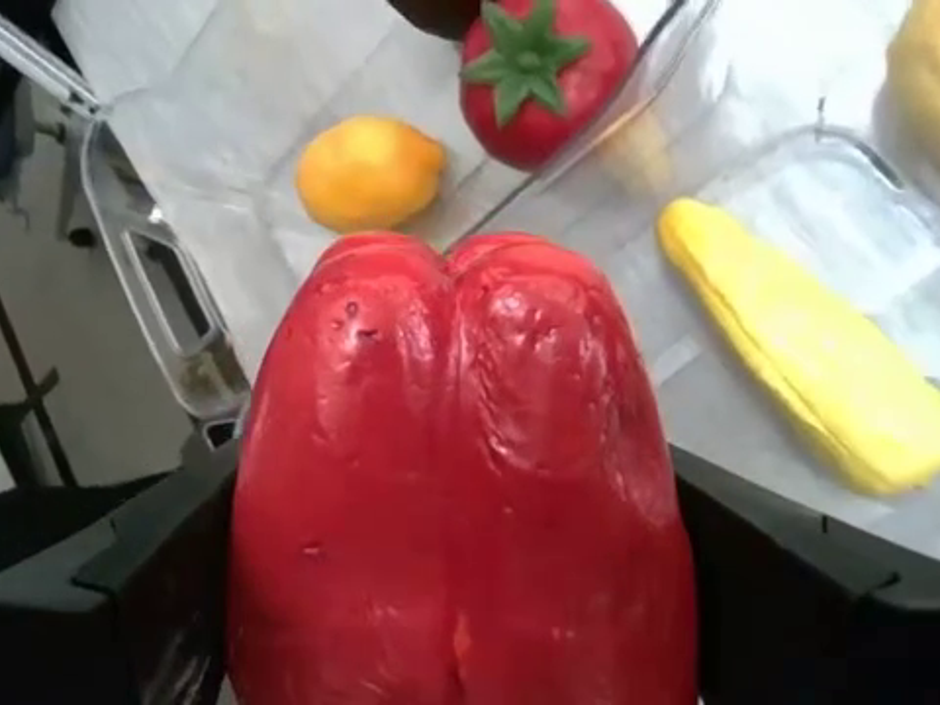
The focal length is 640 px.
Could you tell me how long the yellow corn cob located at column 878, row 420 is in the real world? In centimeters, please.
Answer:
I'd guess 12.6cm.
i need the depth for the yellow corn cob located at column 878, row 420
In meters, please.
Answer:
About 0.206m from the camera.
